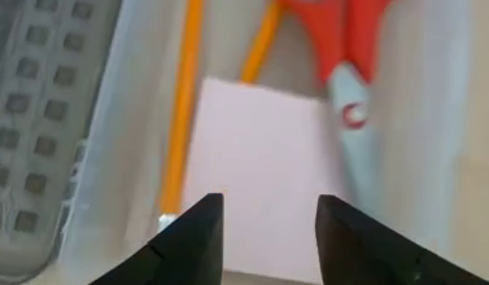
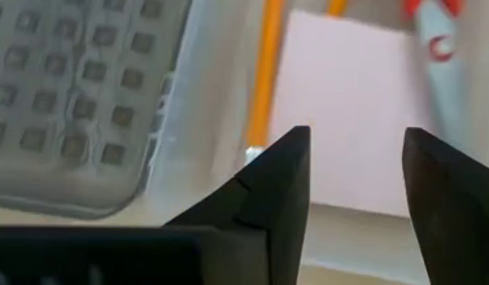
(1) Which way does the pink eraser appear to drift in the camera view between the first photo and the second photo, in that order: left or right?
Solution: Right
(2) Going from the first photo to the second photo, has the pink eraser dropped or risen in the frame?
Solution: Risen
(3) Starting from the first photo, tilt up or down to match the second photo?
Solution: Down
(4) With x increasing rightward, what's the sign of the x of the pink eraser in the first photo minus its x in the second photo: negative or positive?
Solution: Negative
